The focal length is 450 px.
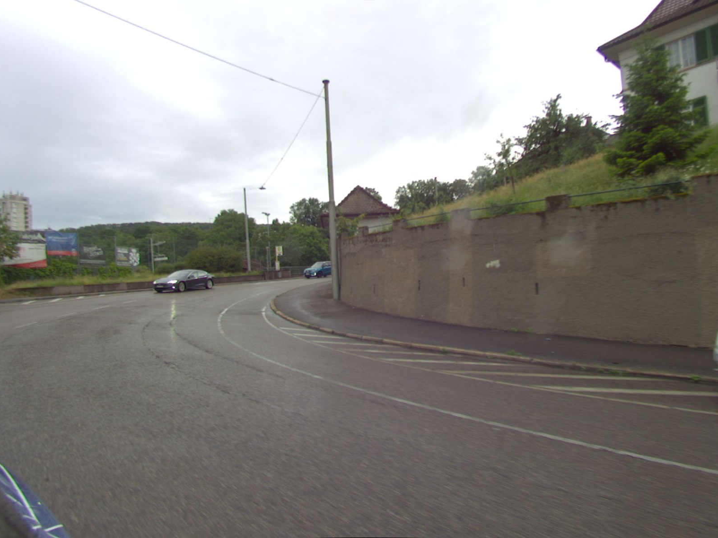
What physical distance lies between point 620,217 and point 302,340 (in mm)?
8681

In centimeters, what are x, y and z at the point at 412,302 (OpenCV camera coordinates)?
(176, 109, 1470)

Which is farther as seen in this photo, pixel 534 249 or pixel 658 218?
pixel 534 249

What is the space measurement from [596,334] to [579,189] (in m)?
6.87

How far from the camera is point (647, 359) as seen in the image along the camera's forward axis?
27.3ft

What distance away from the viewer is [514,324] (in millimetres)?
11522

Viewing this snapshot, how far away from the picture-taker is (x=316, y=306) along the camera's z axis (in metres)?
22.3

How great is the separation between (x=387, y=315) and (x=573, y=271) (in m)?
7.05

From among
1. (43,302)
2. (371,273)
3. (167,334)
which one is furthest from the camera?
(43,302)

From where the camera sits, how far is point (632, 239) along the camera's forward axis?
31.8 ft

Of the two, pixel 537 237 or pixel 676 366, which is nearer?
pixel 676 366

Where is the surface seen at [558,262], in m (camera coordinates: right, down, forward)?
(4.88, -0.16, 10.83)

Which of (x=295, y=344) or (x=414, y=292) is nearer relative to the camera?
(x=295, y=344)

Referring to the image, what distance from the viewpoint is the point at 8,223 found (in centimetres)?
3391

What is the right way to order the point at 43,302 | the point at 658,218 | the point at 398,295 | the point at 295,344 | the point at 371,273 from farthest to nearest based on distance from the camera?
1. the point at 43,302
2. the point at 371,273
3. the point at 398,295
4. the point at 295,344
5. the point at 658,218

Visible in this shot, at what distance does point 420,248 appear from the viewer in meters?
14.6

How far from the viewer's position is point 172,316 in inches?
789

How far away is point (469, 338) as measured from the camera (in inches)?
452

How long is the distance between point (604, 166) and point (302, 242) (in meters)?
64.7

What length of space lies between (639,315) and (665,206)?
2.33m

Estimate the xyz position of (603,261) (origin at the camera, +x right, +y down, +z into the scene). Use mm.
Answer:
(5602, -174, 10105)

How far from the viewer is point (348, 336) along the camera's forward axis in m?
12.9

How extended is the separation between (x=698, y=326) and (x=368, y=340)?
7.38 metres
